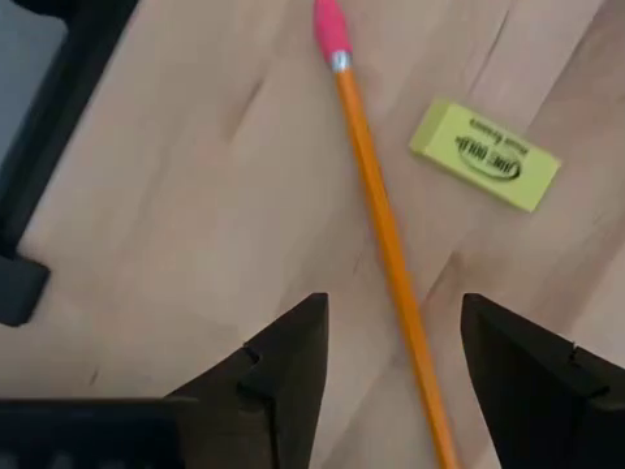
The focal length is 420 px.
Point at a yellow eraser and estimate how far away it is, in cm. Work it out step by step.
Pixel: (486, 155)
Endpoints: (422, 120), (547, 187)
Span in pixels = sqrt((547 - 422)**2 + (187 - 120)**2) = 142 px
Physical span ~ 4.9 cm
Depth = focal length * physical span / span in pixels = 420 * 4.9 / 142 = 14.5 cm
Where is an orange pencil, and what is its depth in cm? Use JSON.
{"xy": [383, 248], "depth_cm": 15.2}
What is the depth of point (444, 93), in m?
0.150
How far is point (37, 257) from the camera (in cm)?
16.5
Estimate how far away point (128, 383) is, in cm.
16.5
